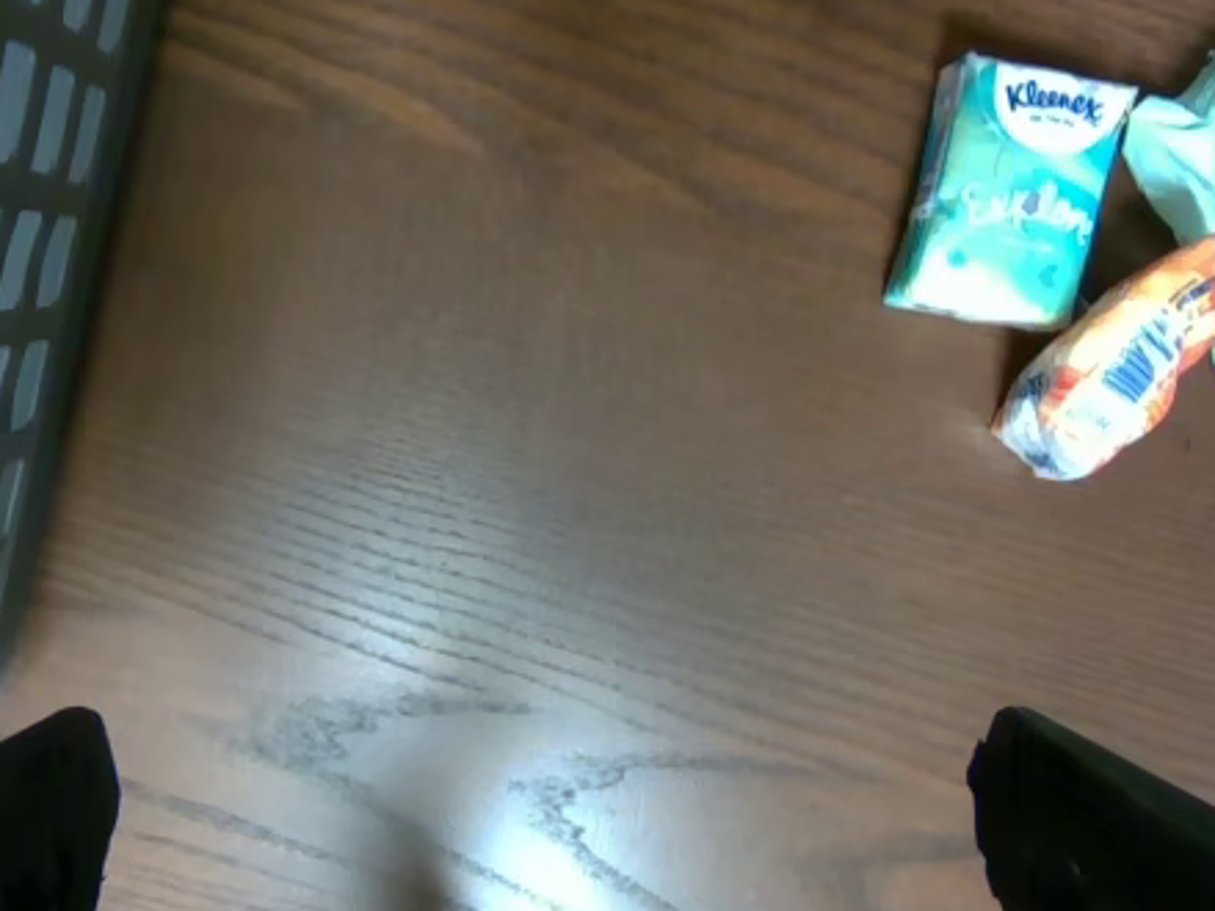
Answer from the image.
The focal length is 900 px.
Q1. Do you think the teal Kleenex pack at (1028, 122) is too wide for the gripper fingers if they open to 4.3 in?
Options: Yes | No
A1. No

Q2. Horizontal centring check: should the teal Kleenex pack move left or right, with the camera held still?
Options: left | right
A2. left

